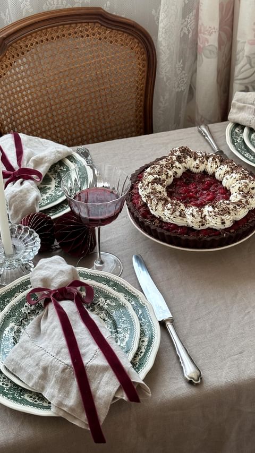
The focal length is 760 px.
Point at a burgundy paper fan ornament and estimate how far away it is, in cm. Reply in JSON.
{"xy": [74, 235], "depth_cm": 121.3}
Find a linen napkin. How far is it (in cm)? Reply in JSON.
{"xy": [55, 358], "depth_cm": 100.0}
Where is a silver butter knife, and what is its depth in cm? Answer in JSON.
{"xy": [166, 318], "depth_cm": 110.8}
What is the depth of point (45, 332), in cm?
103.6
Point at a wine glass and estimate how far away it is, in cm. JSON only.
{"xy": [97, 205], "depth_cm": 114.1}
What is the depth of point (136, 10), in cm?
175.9
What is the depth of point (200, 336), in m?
1.10
